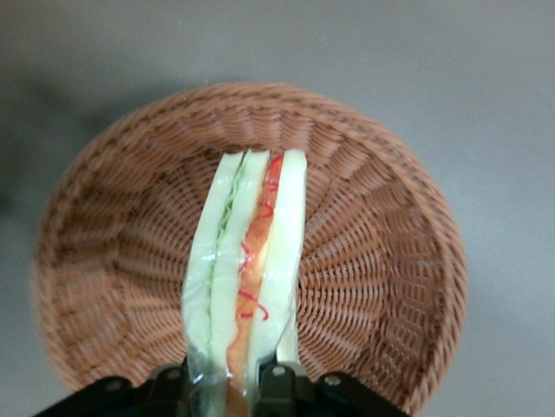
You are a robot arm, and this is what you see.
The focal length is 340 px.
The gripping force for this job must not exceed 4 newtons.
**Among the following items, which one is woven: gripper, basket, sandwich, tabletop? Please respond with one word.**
Basket

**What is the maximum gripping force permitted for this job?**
The maximum permitted gripping force is 4 newtons.

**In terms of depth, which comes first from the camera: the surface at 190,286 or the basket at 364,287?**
the surface at 190,286

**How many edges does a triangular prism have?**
Nine edges

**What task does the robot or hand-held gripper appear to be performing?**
The gripper appears to be placing a wrapped sandwich into a container or lifting it out.

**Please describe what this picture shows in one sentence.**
A black gripper holds a wrapped sandwich with white bread and a red and orange filling above a round brown wicker basket on a grey surface.

